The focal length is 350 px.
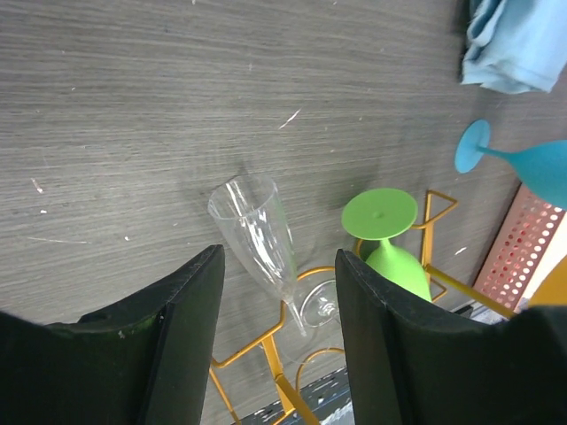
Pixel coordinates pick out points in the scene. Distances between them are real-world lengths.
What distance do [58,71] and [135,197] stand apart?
90mm

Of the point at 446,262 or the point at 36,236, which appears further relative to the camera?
the point at 446,262

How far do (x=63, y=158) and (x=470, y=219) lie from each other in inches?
22.57

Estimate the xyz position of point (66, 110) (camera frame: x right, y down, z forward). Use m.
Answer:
(-0.129, -0.062, 0.204)

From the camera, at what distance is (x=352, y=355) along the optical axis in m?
0.109

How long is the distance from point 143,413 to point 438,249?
550 mm

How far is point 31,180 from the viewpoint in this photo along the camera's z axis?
0.684 ft

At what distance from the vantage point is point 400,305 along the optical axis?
8.4 centimetres

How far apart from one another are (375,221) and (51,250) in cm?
27.4

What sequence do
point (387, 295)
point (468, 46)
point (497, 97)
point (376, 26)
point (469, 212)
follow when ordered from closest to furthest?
point (387, 295)
point (376, 26)
point (468, 46)
point (497, 97)
point (469, 212)

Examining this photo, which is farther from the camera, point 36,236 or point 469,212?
point 469,212

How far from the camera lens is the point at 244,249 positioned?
0.882 feet

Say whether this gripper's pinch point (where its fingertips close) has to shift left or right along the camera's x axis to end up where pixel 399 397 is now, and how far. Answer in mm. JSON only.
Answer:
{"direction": "right", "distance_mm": 25}

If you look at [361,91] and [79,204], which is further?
[361,91]

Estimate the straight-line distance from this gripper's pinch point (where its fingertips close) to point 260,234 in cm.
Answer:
11.3

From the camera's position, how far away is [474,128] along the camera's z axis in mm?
459

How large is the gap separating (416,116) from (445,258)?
29.3 centimetres

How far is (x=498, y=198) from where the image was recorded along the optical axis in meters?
0.597

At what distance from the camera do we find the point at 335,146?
0.336 meters

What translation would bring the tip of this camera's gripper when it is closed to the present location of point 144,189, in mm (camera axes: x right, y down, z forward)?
(-98, -34, 100)

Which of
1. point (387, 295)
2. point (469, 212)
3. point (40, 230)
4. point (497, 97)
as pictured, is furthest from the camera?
point (469, 212)

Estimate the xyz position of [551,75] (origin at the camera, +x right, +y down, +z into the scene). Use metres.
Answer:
(0.320, -0.166, 0.411)

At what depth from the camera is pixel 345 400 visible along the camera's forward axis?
0.578 metres

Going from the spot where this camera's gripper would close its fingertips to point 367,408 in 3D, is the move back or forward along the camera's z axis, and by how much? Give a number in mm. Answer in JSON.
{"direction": "back", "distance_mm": 59}

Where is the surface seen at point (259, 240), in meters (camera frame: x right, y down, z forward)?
(-0.019, 0.020, 0.265)

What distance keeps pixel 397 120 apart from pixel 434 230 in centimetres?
21.9

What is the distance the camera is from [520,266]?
62.7 centimetres
